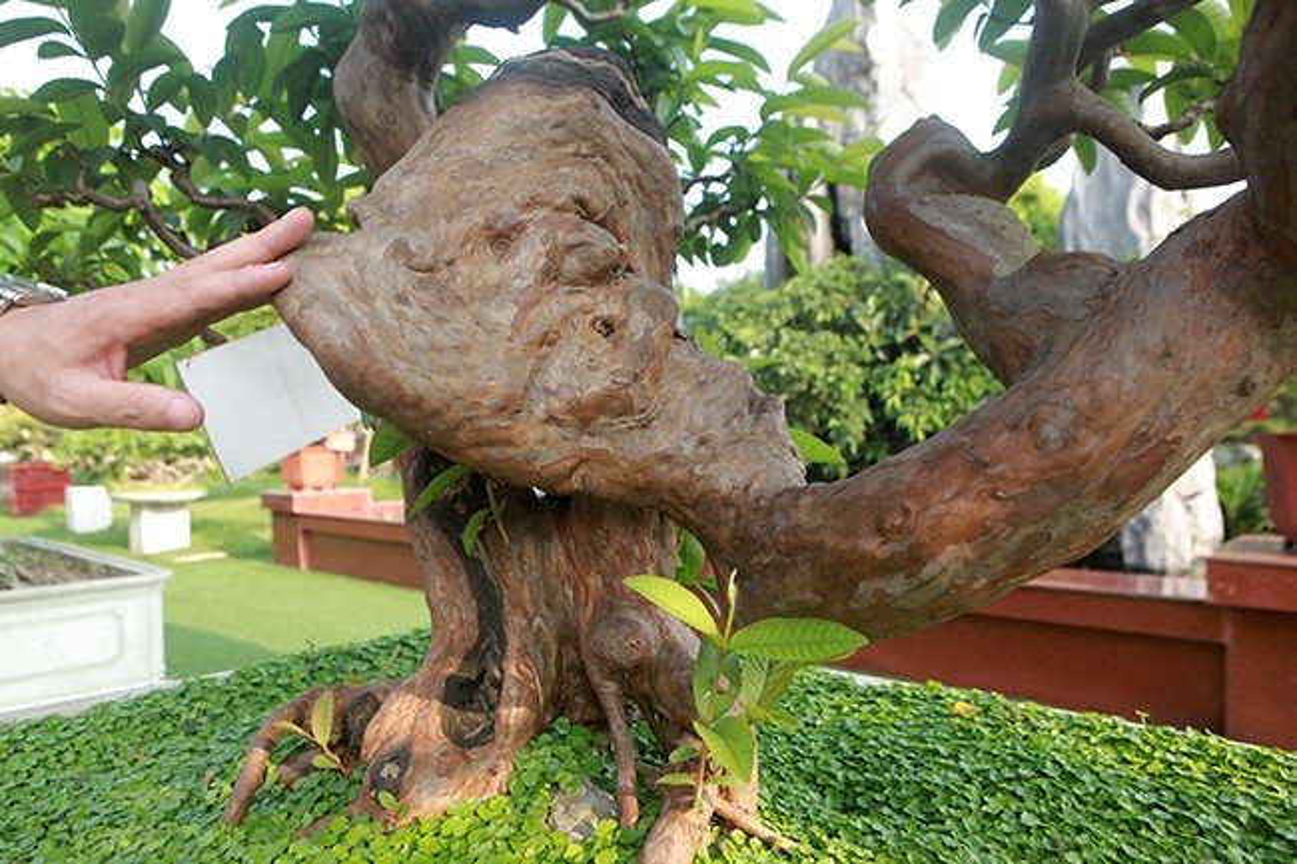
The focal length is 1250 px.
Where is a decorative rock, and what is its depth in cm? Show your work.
Position in the image: (1178, 525)
Opposite edges: (1140, 571), (1214, 461)
Apparent size = √((1214 − 1140)² + (571 − 461)²) = 133 px
Real size ≈ 23.3 cm
Distance from the camera = focal length × real size / apparent size = 1250 × 23.3 / 133 = 219.0 cm
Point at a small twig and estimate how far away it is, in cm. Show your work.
Position in the image: (118, 206)
Opposite edges: (34, 192), (196, 250)
Apparent size = √((196 − 34)² + (250 − 192)²) = 172 px
Real size ≈ 12.7 cm
Distance from the camera = focal length × real size / apparent size = 1250 × 12.7 / 172 = 92.3 cm
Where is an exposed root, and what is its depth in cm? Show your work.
Position in the image: (300, 765)
Opposite edges: (222, 813), (396, 683)
Apparent size = √((396 − 222)² + (813 − 683)²) = 217 px
Real size ≈ 15.2 cm
Distance from the camera = focal length × real size / apparent size = 1250 × 15.2 / 217 = 87.6 cm
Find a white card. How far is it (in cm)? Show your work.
Position in the image: (264, 400)
Opposite edges: (182, 380), (358, 418)
Apparent size = √((358 − 182)² + (418 − 380)²) = 180 px
Real size ≈ 9.7 cm
Distance from the camera = focal length × real size / apparent size = 1250 × 9.7 / 180 = 67.4 cm
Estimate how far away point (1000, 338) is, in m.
0.660
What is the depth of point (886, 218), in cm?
71.7
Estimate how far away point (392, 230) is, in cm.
70.4
